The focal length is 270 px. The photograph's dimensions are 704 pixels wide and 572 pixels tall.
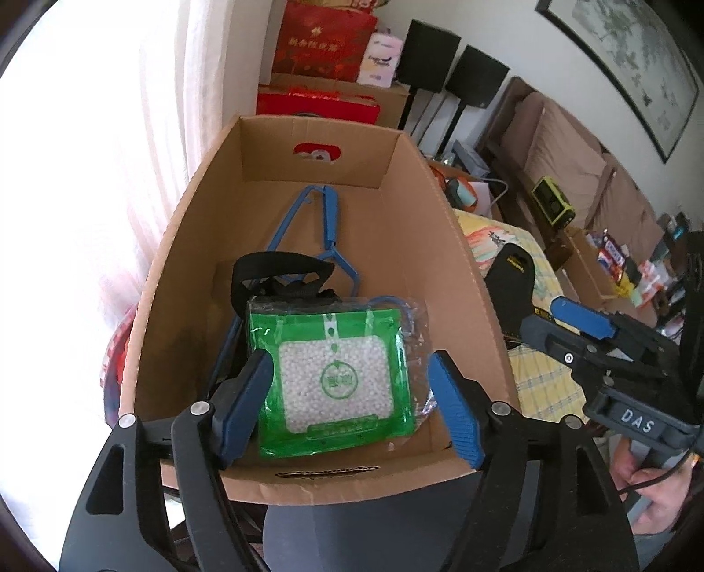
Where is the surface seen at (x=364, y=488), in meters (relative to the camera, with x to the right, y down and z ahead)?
(0.007, 0.099, 0.105)

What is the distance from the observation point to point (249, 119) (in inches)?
11.40

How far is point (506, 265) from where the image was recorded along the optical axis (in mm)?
381

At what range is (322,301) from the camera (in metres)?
0.24

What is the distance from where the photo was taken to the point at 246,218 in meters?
0.33

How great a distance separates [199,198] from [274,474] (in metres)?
0.22

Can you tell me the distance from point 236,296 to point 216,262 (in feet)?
0.24

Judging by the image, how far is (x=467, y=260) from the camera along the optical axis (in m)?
0.20

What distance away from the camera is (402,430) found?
0.22m

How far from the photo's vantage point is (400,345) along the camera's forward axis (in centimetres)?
24.2

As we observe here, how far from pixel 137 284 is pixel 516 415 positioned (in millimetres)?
500

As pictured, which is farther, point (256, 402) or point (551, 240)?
point (551, 240)

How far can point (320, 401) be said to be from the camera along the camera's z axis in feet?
0.66

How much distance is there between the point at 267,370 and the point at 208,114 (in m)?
0.32

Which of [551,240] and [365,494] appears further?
[551,240]

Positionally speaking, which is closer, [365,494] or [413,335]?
[365,494]

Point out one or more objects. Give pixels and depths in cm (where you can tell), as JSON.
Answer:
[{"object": "black strap", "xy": [282, 269], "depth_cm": 23.8}, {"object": "cardboard box", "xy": [467, 264], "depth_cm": 20.3}, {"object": "blue wire hanger", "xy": [328, 220]}]

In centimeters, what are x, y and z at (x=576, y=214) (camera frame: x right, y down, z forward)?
(103.8, -31.6, 88.9)
